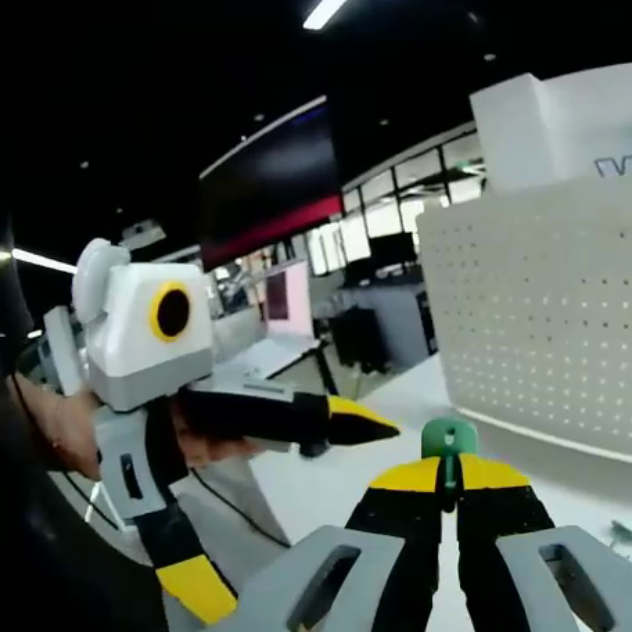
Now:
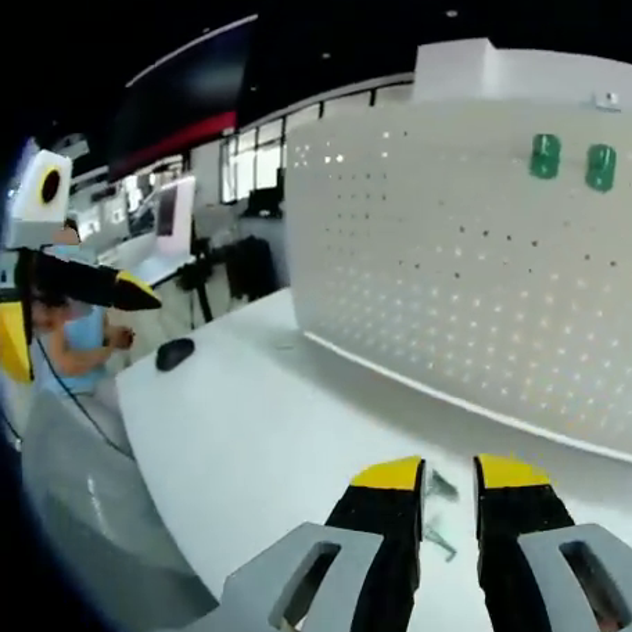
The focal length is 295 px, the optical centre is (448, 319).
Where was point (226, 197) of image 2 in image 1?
[318, 270]
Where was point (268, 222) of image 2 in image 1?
[369, 291]
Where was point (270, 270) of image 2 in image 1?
[379, 337]
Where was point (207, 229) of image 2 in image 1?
hidden
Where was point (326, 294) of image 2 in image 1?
[483, 374]
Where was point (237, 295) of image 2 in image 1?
[348, 363]
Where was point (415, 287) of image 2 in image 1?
[579, 362]
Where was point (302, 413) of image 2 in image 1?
hidden
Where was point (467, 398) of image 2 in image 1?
[627, 452]
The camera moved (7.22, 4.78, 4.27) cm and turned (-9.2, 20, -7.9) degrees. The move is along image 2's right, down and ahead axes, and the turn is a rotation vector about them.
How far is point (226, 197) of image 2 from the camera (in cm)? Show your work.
Match in image 1: (318, 270)
Lens distortion: too large to triangulate
Estimated depth: about 382.0 cm
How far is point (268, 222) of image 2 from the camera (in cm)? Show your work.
Match in image 1: (369, 291)
Lens distortion: too large to triangulate
Estimated depth: about 215.9 cm
